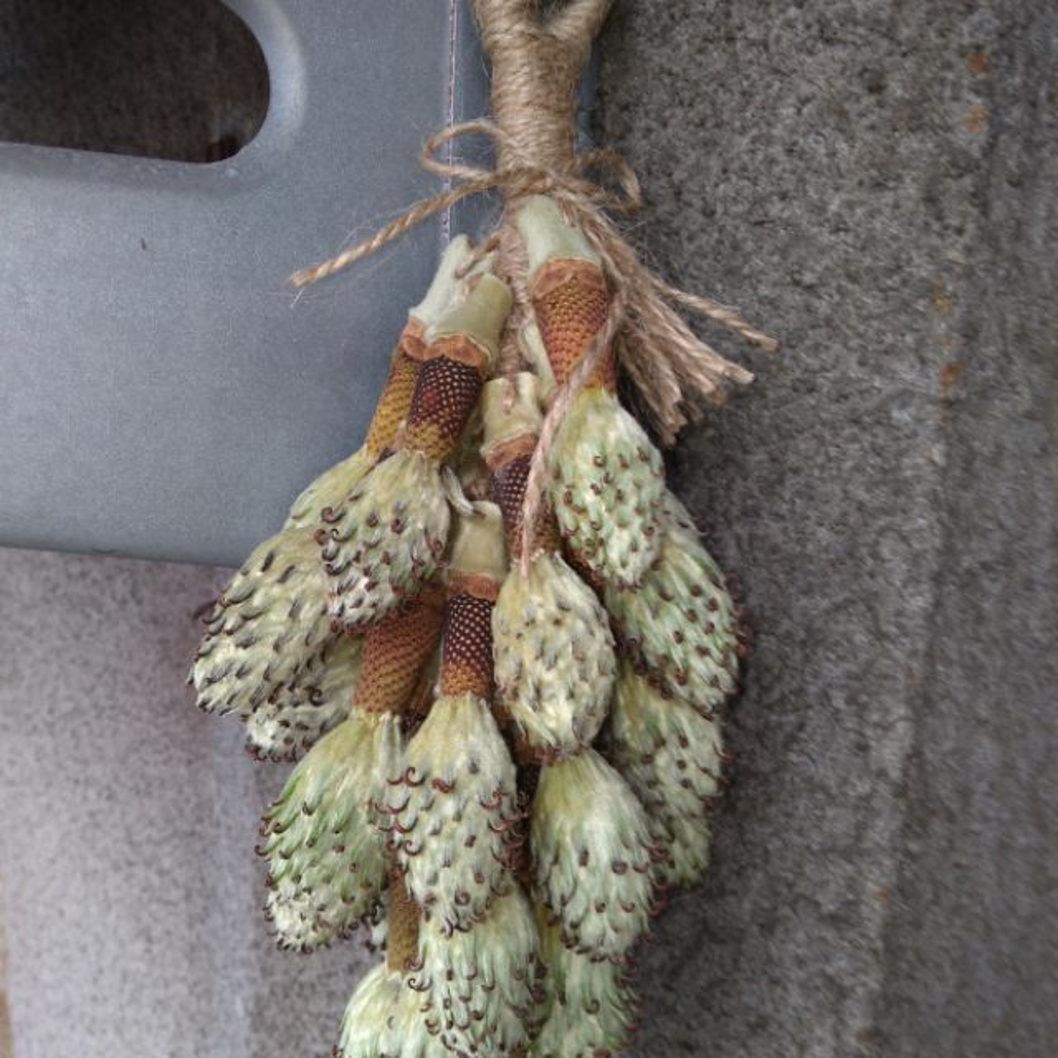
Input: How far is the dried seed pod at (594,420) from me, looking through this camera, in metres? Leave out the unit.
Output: 0.487
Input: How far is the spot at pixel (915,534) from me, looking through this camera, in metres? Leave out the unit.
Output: 0.510
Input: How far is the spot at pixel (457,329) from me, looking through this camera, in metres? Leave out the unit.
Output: 0.511
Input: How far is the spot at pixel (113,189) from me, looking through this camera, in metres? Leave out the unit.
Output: 0.562
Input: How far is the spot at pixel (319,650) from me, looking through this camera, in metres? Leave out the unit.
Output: 0.512
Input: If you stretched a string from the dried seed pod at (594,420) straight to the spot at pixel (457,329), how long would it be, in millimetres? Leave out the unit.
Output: 50
